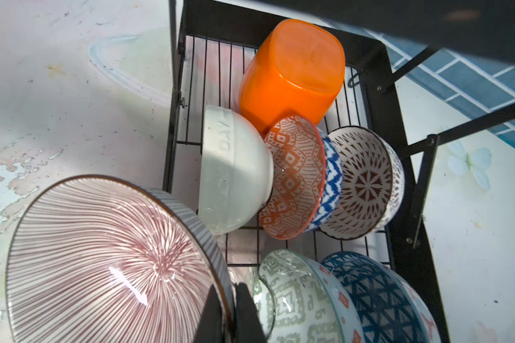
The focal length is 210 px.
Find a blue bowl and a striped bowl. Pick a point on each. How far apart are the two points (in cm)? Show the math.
Blue bowl: at (333, 180), depth ≈ 17.3 cm
Striped bowl: at (116, 264), depth ≈ 12.7 cm
Difference across the image ≈ 15.9 cm
Depth difference = 17.3 − 12.7 = 4.6 cm
Straight-line distance = √(difference across the image² + depth difference²) = √(15.9² + 4.6²) = 16.6 cm
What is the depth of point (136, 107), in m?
0.279
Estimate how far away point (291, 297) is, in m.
0.195
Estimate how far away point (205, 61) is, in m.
0.305
